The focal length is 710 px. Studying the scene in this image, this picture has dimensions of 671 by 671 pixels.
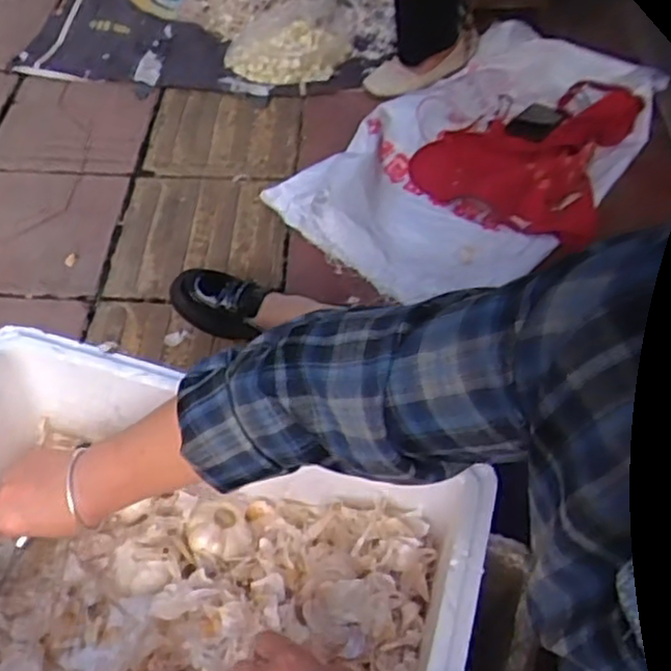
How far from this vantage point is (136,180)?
133.8cm

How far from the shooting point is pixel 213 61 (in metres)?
1.59

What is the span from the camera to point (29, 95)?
59.43 inches

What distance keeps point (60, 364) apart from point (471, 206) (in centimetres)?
89.4

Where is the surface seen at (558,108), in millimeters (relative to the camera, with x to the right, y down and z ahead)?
(483, -492, 1529)

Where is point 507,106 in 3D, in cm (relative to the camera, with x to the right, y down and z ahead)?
(36.9, -49.1, 151.2)

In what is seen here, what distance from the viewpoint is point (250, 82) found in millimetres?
1516

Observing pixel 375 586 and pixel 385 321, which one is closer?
pixel 385 321

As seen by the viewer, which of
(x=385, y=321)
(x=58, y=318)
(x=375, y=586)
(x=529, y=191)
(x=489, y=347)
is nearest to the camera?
(x=489, y=347)

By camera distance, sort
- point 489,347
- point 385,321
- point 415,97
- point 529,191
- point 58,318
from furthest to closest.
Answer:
point 415,97, point 529,191, point 58,318, point 385,321, point 489,347

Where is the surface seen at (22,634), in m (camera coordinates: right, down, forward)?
(-0.255, 0.243, 0.574)

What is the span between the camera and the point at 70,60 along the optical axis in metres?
1.57

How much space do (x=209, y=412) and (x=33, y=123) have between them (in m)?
1.20

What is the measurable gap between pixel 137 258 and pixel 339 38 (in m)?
0.76

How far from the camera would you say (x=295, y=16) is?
1.61 metres

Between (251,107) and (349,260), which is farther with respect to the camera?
(251,107)

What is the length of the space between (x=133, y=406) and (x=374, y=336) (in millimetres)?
302

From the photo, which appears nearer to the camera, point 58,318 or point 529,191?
point 58,318

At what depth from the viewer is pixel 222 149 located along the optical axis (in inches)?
55.21

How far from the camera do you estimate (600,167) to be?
56.19 inches

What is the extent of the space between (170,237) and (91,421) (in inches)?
25.64

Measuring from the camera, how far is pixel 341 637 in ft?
1.68

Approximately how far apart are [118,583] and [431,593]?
0.877 ft
